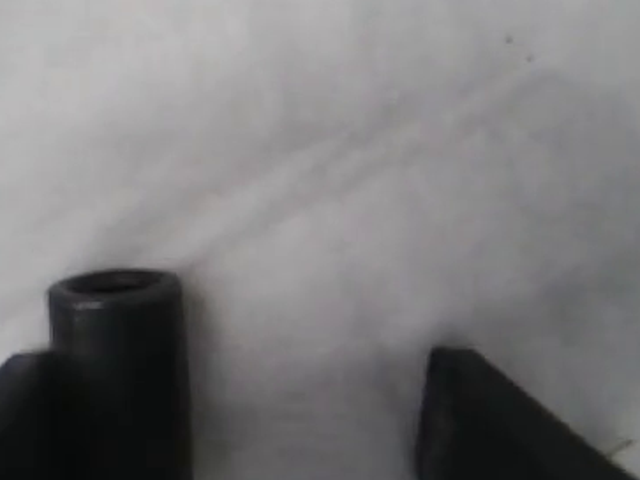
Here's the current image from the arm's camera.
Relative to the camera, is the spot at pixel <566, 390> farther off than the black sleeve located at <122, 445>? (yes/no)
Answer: yes
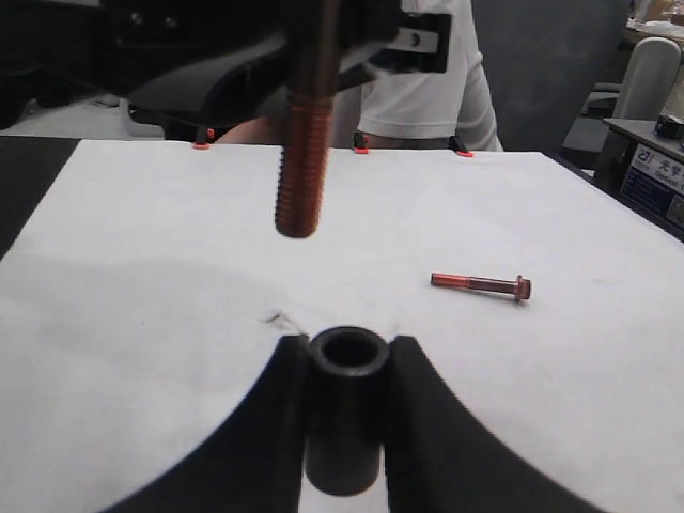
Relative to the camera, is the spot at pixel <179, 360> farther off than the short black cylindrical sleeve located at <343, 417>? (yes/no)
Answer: yes
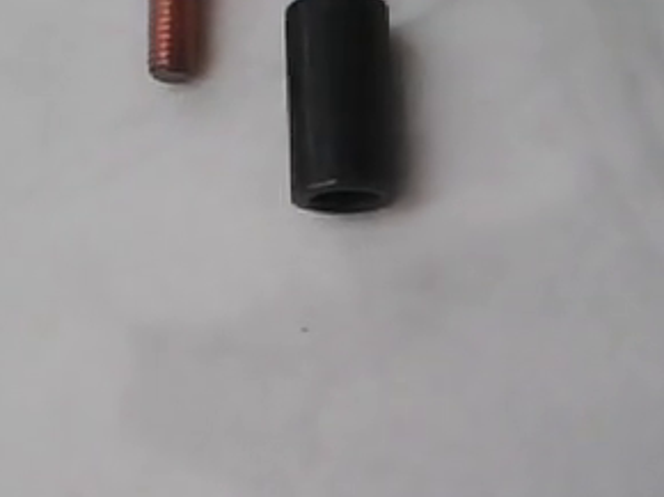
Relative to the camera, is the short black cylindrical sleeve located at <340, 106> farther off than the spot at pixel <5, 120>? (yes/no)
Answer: no
